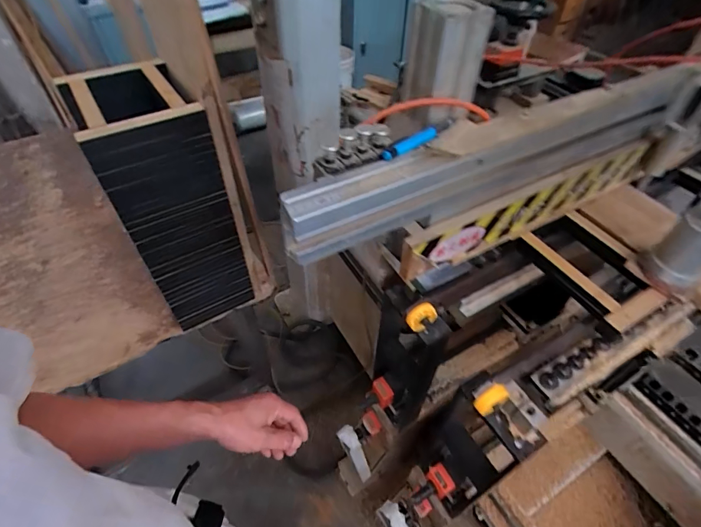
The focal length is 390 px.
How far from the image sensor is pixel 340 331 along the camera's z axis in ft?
5.496

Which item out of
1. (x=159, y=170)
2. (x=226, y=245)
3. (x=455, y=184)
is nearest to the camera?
(x=455, y=184)

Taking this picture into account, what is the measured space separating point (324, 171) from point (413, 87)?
0.786 feet

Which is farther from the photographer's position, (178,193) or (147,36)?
(147,36)

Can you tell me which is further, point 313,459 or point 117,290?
point 313,459

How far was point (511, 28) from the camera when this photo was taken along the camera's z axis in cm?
77.5

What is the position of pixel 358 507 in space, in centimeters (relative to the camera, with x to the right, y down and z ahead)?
(2.8, 81.9, 131.9)

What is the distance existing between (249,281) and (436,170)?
2.132ft

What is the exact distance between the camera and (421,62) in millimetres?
531

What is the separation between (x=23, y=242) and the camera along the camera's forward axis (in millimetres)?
1268

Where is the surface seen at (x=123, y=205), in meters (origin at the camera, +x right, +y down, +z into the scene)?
(-0.388, -0.099, 0.670)

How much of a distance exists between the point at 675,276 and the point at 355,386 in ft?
3.947

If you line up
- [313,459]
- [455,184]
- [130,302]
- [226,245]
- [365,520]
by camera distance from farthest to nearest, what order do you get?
[313,459] > [365,520] > [130,302] > [226,245] > [455,184]

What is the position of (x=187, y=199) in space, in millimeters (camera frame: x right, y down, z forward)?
(-301, -118, 721)

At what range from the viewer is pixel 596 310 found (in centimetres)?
60.5

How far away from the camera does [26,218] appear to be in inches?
51.52

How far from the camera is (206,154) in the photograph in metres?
0.693

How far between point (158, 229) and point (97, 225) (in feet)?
2.297

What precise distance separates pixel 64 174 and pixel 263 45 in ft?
3.291

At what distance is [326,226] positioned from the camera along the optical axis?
415 mm

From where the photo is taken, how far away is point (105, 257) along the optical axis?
1.171 metres

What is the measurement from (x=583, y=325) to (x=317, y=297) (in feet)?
3.817
